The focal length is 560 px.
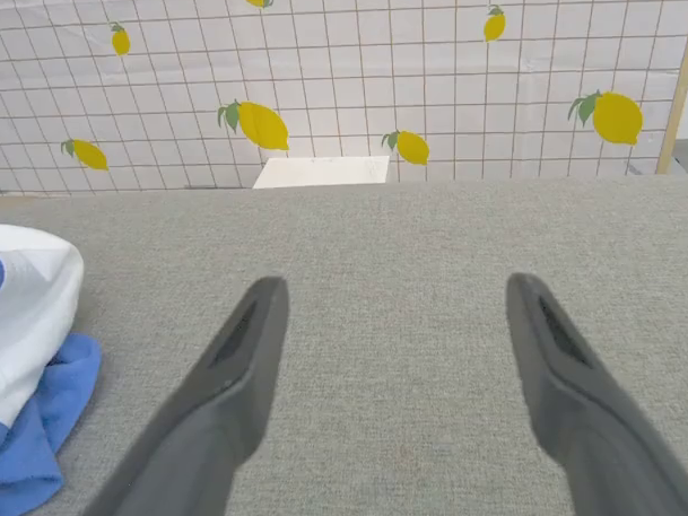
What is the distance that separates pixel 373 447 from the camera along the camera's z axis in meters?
0.248

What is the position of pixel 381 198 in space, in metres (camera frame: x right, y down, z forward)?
(0.030, -0.048, 0.435)

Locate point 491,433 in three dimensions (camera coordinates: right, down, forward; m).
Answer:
(0.067, 0.079, 0.246)

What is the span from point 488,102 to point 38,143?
0.835 meters

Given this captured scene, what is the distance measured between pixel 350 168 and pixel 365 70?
0.167 m

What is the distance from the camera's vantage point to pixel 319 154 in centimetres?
100.6

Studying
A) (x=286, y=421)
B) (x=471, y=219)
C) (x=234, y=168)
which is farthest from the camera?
(x=234, y=168)

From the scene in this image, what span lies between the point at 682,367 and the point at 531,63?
0.707m

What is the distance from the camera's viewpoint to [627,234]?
0.357 m

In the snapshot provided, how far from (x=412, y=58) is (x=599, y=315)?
68.3cm

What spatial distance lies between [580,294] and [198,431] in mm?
281

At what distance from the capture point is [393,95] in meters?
0.920

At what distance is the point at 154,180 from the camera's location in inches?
42.89

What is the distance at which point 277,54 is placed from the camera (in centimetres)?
90.5

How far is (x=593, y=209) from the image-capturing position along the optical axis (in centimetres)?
38.9

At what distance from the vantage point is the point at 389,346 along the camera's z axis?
0.969 feet

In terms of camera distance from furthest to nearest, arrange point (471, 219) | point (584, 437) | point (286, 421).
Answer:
point (471, 219) > point (286, 421) > point (584, 437)

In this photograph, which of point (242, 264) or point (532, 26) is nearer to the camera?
point (242, 264)

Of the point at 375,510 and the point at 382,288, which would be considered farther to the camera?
the point at 382,288

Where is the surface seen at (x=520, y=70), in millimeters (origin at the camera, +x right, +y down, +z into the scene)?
(282, -301, 864)

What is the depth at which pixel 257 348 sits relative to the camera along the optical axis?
0.093 meters

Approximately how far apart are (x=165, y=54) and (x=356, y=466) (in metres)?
0.866

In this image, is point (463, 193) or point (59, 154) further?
point (59, 154)
